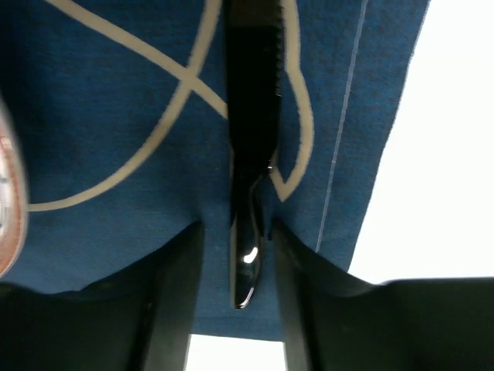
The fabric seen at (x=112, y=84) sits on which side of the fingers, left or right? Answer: left
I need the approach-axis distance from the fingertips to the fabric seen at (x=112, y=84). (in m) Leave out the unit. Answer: 0.020
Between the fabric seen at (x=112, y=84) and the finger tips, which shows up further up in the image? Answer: the fabric seen at (x=112, y=84)
